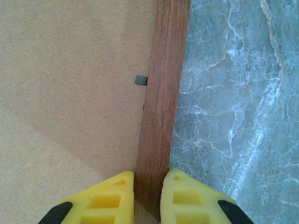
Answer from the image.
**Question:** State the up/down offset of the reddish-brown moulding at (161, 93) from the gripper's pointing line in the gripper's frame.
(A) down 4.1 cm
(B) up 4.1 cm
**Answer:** (B)

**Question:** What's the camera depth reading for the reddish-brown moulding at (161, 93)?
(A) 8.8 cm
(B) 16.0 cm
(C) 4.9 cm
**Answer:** (A)

